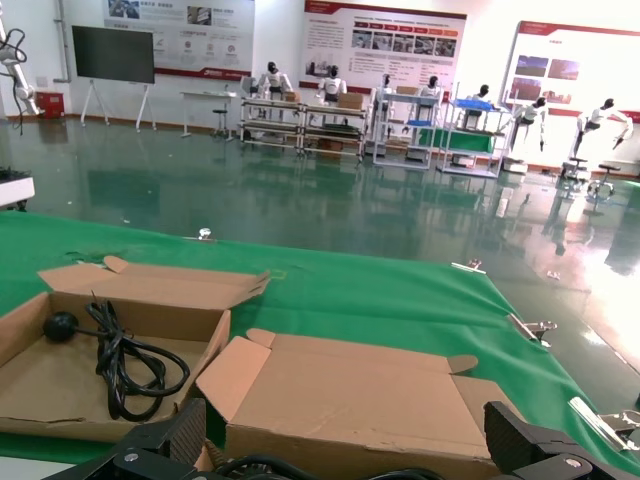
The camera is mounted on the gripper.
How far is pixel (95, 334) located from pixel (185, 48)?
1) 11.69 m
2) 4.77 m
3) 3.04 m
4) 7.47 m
4
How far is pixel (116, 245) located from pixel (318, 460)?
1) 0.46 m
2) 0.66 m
2
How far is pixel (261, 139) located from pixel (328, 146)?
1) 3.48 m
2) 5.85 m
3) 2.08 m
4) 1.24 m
4
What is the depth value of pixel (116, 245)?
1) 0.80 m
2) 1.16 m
1
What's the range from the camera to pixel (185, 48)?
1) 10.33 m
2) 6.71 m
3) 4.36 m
2
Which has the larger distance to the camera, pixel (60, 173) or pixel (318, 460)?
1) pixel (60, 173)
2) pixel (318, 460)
1
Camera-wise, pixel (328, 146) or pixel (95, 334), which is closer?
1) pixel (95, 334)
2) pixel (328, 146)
1
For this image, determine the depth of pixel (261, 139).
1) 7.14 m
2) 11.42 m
1
